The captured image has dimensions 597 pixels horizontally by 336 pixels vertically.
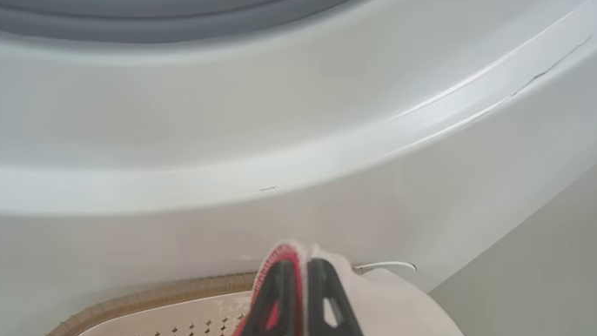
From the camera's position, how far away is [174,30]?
6.97 inches

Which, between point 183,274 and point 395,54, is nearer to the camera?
point 395,54

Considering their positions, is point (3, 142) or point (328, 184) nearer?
point (3, 142)

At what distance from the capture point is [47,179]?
205mm

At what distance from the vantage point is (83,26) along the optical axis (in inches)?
6.56

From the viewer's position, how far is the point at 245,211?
0.817 ft

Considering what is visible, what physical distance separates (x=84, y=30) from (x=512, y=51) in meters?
0.183

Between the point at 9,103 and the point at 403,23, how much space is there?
17.2cm

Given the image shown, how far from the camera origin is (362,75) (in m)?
0.214

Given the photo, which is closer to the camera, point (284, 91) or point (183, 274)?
point (284, 91)

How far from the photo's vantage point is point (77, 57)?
174 mm

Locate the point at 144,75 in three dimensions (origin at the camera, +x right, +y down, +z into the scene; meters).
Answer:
(-0.066, -0.039, 0.188)

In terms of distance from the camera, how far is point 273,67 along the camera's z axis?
0.658 ft

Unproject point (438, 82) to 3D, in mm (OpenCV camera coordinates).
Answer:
(68, -41, 214)

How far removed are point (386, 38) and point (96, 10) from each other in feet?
0.395

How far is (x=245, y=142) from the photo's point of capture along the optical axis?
22.5cm

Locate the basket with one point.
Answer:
(93,325)

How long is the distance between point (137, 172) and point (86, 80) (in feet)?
0.175
